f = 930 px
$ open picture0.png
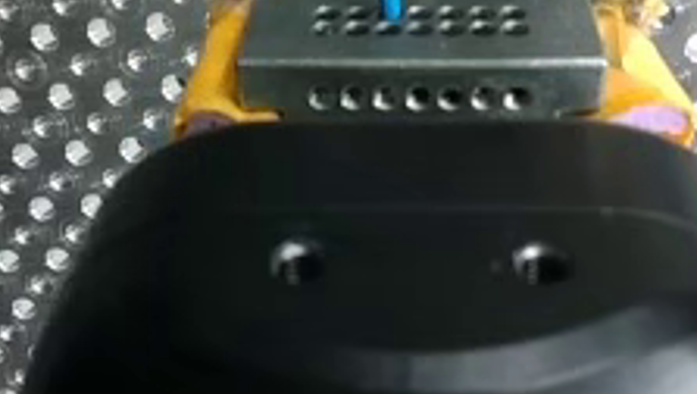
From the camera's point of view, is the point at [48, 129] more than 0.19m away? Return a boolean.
True
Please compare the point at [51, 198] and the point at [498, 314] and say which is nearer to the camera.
The point at [498, 314] is closer to the camera.
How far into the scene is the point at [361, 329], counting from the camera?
0.074m, roughly.
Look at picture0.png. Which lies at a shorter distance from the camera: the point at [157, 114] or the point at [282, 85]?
The closer one is the point at [282, 85].
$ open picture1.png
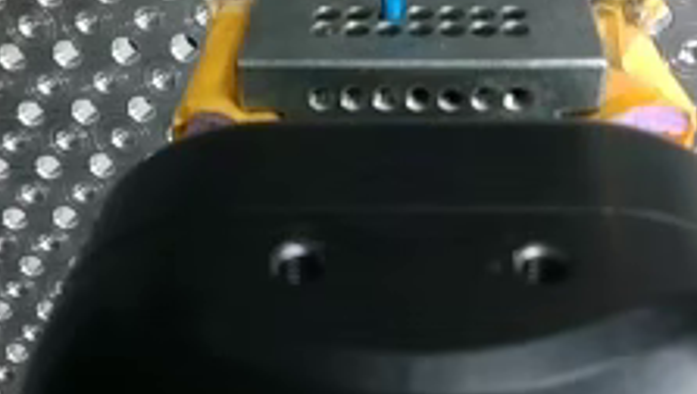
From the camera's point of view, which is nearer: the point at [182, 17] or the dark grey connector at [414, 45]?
The dark grey connector at [414, 45] is in front.
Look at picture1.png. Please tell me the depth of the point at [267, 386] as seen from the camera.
I'd say 0.070m.
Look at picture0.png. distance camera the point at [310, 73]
0.124m from the camera.
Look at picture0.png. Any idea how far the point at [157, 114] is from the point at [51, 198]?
It's about 0.054m.
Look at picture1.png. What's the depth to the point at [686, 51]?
Its depth is about 0.258m.
